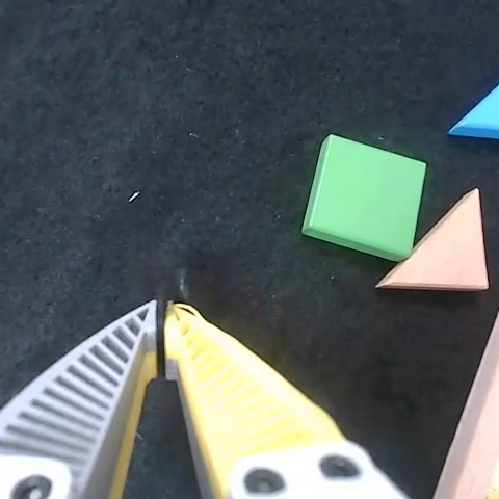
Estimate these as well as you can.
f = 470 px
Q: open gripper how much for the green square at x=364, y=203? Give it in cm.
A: 3.5 cm
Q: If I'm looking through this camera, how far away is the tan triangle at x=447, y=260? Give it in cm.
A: 15.4 cm
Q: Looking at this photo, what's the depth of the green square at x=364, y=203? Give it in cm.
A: 15.5 cm
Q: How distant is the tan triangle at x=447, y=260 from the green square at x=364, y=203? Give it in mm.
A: 32 mm
